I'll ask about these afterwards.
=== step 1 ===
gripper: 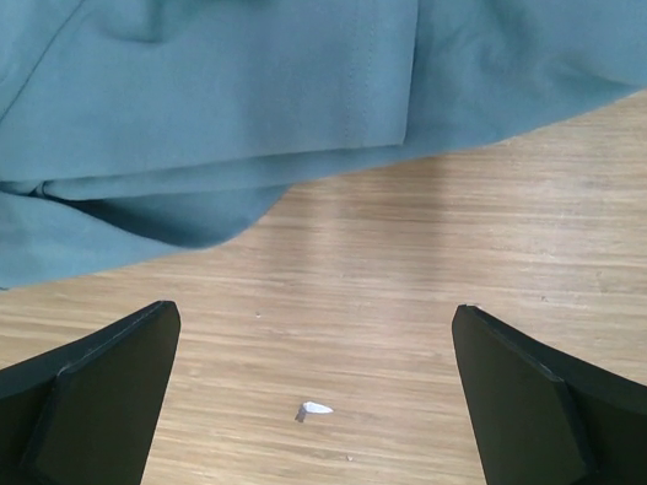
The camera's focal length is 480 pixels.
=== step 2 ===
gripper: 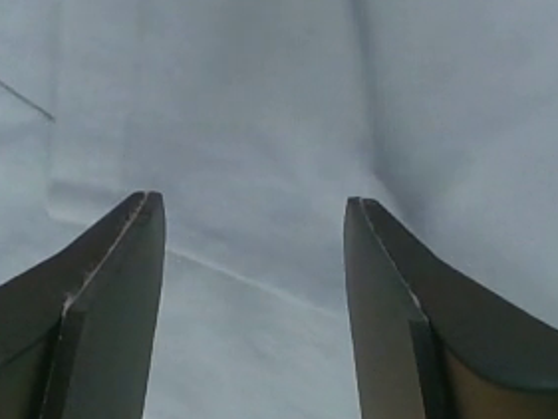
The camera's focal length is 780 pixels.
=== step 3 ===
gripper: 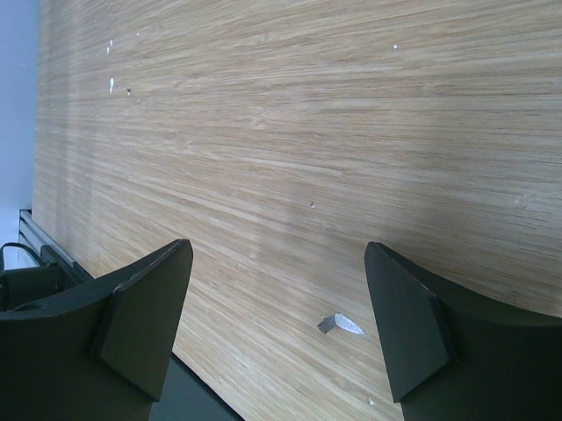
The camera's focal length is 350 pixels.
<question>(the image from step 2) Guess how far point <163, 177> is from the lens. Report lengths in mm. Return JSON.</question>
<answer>{"result_mm": 236}</answer>
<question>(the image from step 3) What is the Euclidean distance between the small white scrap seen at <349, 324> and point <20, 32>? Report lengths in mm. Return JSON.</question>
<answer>{"result_mm": 771}</answer>
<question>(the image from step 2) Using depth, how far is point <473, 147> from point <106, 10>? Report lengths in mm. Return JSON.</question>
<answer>{"result_mm": 116}</answer>
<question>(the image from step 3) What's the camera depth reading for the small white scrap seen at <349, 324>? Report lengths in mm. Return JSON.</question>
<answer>{"result_mm": 166}</answer>
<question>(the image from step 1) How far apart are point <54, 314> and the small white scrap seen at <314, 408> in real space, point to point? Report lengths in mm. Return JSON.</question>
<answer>{"result_mm": 165}</answer>
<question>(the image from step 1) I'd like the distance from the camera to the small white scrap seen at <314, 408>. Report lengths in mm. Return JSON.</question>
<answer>{"result_mm": 265}</answer>
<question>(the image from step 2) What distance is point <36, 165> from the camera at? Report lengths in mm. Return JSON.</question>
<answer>{"result_mm": 240}</answer>
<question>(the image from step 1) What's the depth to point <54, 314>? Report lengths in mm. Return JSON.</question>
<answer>{"result_mm": 283}</answer>
